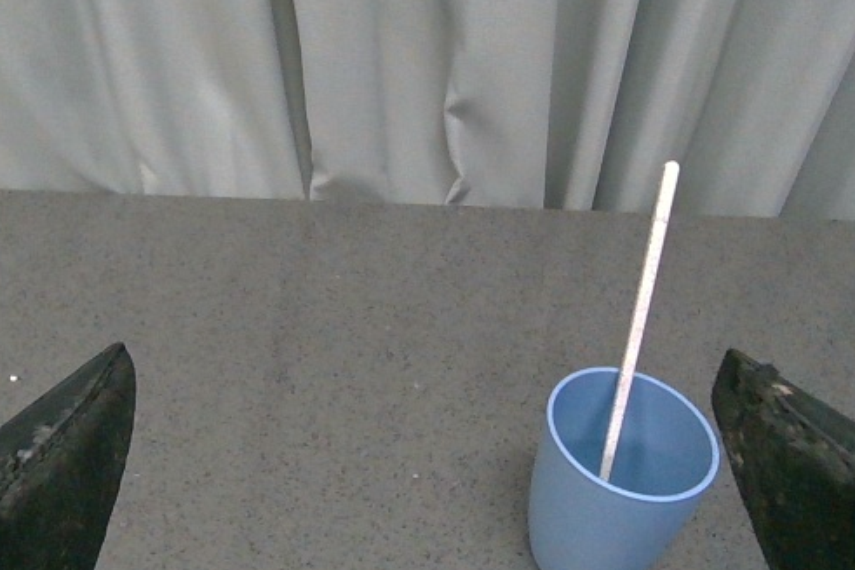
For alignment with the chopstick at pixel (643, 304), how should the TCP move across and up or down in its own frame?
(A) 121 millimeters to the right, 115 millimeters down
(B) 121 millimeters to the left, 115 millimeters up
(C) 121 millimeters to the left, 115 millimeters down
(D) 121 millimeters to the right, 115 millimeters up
(A) 121 millimeters to the right, 115 millimeters down
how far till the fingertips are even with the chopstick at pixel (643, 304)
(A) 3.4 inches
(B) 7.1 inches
(B) 7.1 inches
